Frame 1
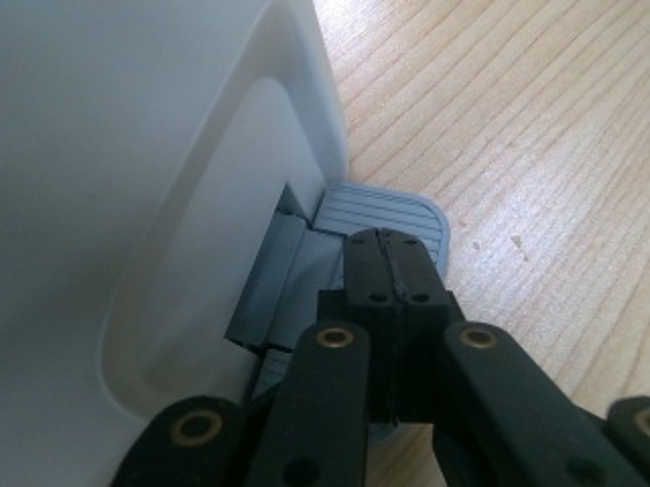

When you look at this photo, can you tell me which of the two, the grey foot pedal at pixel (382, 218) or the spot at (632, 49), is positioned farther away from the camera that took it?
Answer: spot at (632, 49)
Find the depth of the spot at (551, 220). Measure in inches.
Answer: 4.8
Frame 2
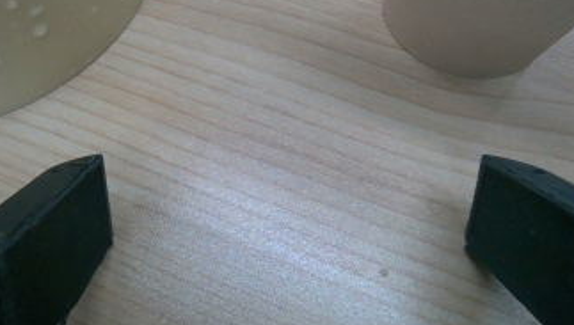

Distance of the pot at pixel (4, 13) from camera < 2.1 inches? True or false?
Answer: False.
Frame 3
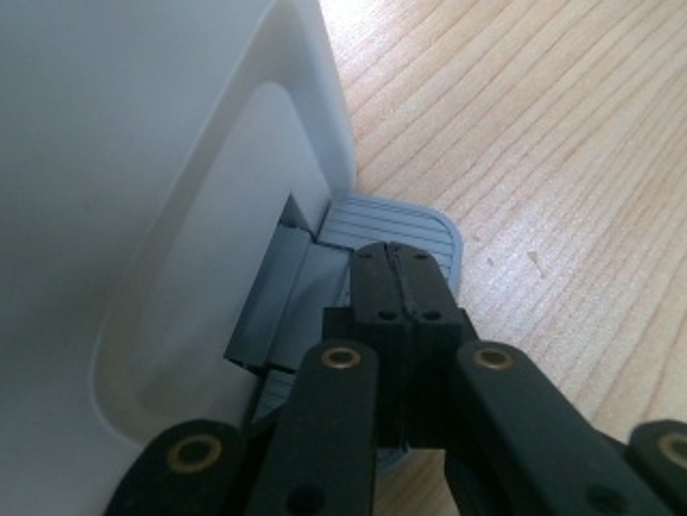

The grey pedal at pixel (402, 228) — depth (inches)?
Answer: 4.5
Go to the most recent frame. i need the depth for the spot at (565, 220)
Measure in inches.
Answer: 5.0
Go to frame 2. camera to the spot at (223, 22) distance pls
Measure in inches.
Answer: 5.1
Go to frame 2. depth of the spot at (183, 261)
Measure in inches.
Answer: 3.9
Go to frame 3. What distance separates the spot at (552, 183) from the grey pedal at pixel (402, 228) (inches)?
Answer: 2.0
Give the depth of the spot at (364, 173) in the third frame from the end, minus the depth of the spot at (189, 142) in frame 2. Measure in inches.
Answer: 1.2
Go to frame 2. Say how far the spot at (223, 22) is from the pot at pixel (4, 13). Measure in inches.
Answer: 2.6
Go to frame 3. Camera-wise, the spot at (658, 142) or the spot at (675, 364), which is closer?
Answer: spot at (675, 364)
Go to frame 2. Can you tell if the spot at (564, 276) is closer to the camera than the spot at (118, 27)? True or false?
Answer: True.
